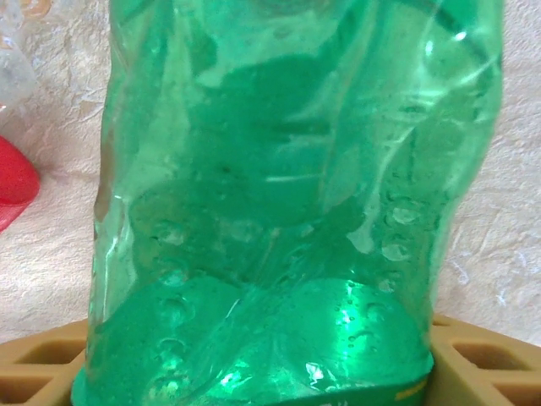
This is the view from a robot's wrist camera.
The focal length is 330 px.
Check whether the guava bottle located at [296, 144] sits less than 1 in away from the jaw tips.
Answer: no
